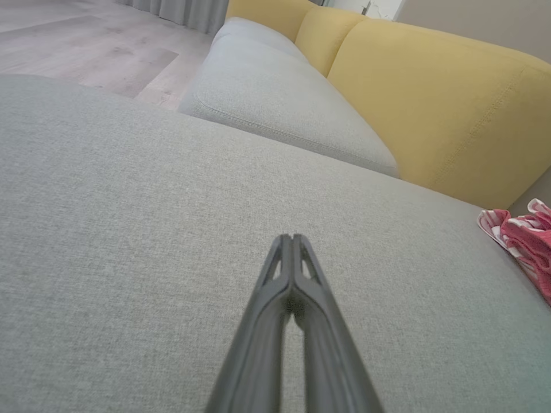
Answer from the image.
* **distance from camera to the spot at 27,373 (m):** 0.13
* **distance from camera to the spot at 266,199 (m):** 0.28
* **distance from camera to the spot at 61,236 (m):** 0.18
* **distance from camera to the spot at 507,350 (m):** 0.23
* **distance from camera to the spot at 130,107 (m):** 0.37
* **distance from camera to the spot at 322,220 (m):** 0.29
